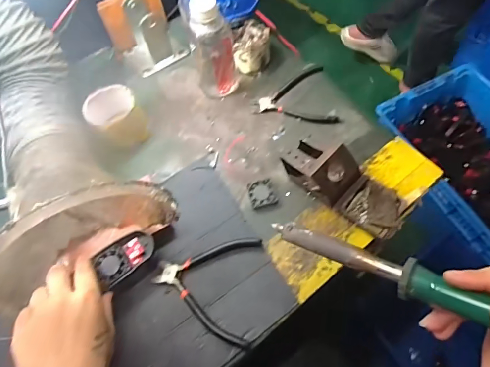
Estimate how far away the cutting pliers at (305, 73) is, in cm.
65.4
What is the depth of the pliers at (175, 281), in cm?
48.3
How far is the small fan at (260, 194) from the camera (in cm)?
55.3
